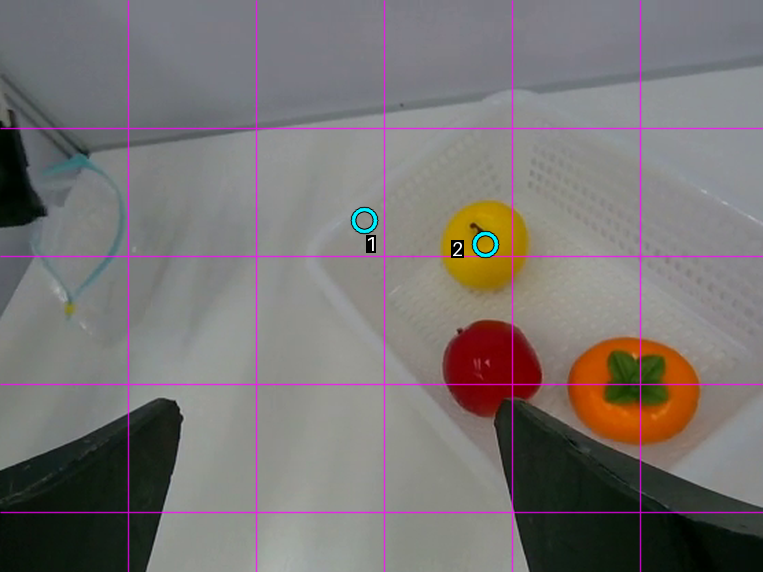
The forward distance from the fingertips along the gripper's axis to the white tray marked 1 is 0.329 metres.
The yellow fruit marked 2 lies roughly 0.356 metres from the fingertips.
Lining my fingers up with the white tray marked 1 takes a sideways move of 0.018 metres to the right.
